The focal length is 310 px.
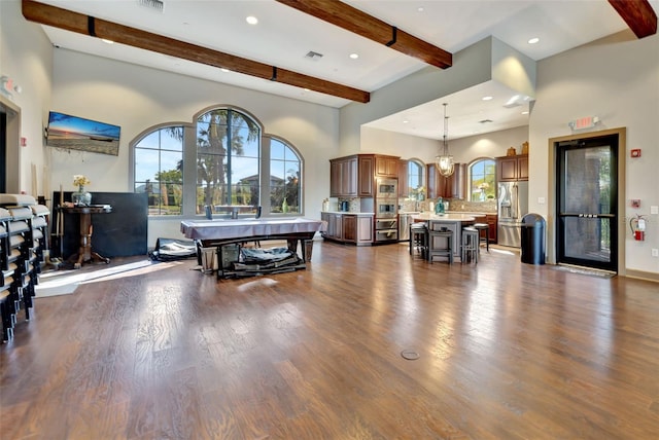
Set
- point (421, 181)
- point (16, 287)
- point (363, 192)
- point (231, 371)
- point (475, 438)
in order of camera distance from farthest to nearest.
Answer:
point (421, 181)
point (363, 192)
point (16, 287)
point (231, 371)
point (475, 438)

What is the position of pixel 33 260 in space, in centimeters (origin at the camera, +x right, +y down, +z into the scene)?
(-281, 39, 294)

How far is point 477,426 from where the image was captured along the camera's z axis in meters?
1.62

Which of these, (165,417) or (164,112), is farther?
(164,112)

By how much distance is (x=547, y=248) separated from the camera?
19.8ft

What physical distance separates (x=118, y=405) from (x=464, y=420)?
1927mm

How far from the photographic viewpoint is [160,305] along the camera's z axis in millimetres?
3500

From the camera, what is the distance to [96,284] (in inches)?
171

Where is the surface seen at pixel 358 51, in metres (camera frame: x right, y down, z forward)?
(0.59, -3.41, 6.29)

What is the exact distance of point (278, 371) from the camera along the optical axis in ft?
7.08

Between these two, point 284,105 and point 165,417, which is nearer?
point 165,417

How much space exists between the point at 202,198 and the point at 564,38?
813 cm

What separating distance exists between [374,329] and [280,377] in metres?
1.10

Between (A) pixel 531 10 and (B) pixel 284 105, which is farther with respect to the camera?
(B) pixel 284 105

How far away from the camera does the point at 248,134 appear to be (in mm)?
8508

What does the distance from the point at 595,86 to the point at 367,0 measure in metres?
4.17

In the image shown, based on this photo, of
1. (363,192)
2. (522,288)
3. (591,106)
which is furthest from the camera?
(363,192)

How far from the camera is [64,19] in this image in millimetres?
5094

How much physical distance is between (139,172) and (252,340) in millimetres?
6217

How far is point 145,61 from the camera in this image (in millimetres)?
6758

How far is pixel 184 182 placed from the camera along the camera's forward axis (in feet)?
24.9

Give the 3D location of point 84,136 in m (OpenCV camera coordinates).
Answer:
(-5.05, -1.73, 6.41)

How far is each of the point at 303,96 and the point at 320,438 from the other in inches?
341
